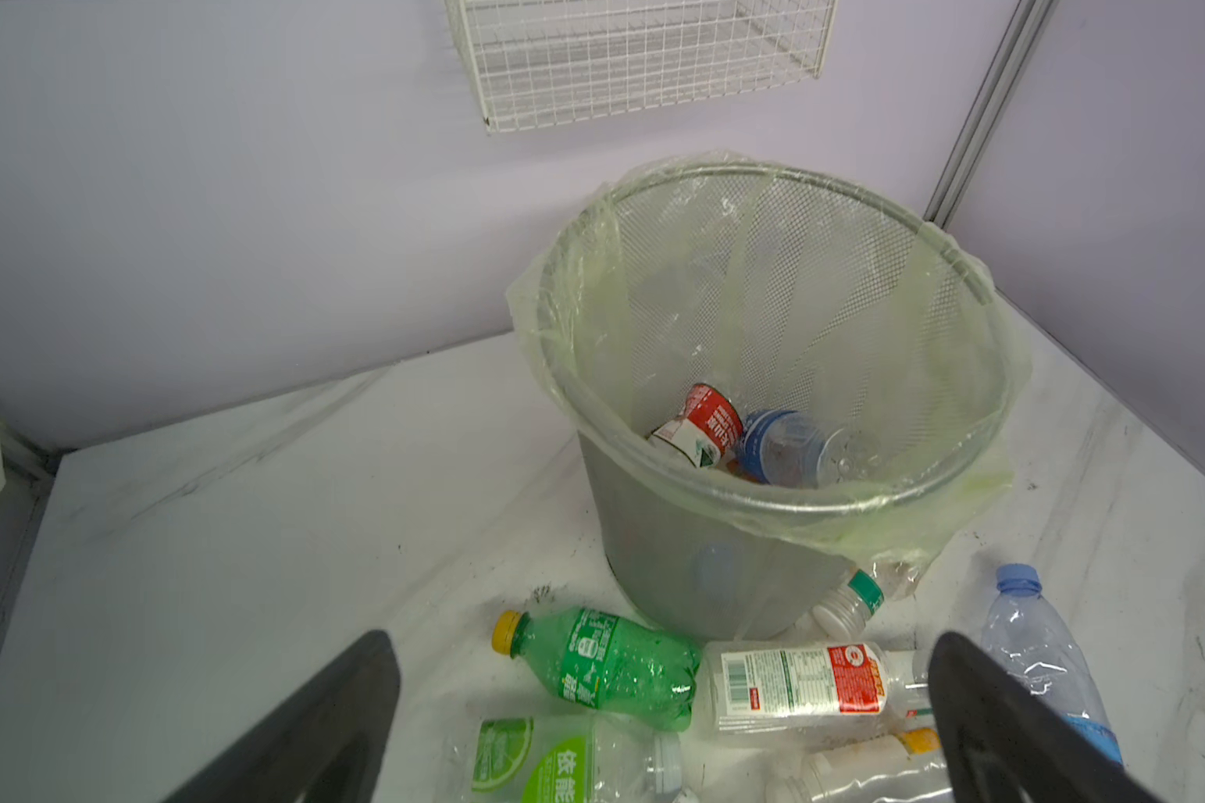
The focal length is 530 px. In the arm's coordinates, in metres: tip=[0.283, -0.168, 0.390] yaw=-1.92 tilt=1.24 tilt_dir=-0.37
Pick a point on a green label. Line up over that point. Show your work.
Green label: pixel (590, 640)
Spot straight below the gripper: below the picture
Gap right in the picture ≈ -0.033 m
Gap up in the picture ≈ 0.106 m
Picture right, in the arm's axes = (cos(yaw), sin(yaw)) = (cos(-1.92), sin(-1.92)) = (-0.342, -0.940)
Picture up, in the arm's axes = (-sin(yaw), cos(yaw)) = (0.940, -0.342)
Move = gap right × picture right + gap up × picture up = -0.033 × (-0.342, -0.940) + 0.106 × (0.940, -0.342) = (0.111, -0.005) m
Target = tip + move = (0.283, -0.168) + (0.111, -0.005) = (0.394, -0.173) m
Distance to move = √(0.111² + (-0.005)²) = 0.111 m
Lined up before moving (within 0.02 m)? 0.111 ≥ 0.02, so no
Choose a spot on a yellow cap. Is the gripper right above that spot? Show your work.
Yellow cap: pixel (511, 618)
Spot straight below the gripper: below the picture
Gap right in the picture ≈ -0.098 m
Gap up in the picture ≈ 0.128 m
Picture right, in the arm's axes = (cos(yaw), sin(yaw)) = (cos(-1.92), sin(-1.92)) = (-0.342, -0.940)
Picture up, in the arm's axes = (-sin(yaw), cos(yaw)) = (0.940, -0.342)
Move = gap right × picture right + gap up × picture up = -0.098 × (-0.342, -0.940) + 0.128 × (0.940, -0.342) = (0.154, 0.048) m
Target = tip + move = (0.283, -0.168) + (0.154, 0.048) = (0.437, -0.120) m
Distance to move = √(0.154² + 0.048²) = 0.161 m
Lined up (within 0.02 m)? 0.161 ≥ 0.02, so no
